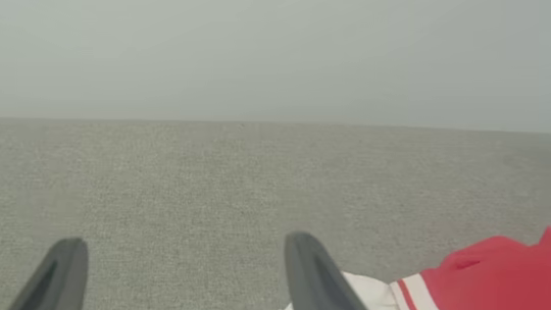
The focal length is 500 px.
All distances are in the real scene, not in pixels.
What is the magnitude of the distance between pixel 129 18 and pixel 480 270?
488mm

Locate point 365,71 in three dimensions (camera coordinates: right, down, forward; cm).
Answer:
(11.3, -10.6, 68.0)

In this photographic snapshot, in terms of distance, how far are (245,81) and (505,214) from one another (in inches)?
14.57

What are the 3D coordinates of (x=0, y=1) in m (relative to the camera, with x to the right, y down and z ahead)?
(-0.317, -0.179, 0.560)

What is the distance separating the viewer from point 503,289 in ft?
0.808

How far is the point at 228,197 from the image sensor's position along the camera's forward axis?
35.8 cm

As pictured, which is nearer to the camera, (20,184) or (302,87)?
(20,184)

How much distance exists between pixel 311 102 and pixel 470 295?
462 mm

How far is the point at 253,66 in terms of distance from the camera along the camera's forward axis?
0.649 metres

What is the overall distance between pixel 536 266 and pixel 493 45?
50.2 cm

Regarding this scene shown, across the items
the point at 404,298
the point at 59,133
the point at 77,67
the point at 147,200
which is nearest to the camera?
the point at 404,298

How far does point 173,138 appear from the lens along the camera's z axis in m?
0.449

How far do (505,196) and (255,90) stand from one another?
1.141 ft

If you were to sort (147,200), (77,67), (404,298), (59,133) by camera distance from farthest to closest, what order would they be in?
(77,67), (59,133), (147,200), (404,298)

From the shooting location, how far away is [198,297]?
270 mm

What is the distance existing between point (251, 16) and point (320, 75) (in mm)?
120

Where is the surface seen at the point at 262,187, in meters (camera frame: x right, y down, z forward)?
(-0.010, 0.024, 0.377)

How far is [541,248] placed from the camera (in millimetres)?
265

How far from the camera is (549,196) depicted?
417 mm

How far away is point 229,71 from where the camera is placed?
64.8 centimetres

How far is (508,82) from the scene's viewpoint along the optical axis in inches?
28.48

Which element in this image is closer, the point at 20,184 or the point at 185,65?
the point at 20,184

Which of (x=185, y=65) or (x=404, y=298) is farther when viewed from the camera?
(x=185, y=65)
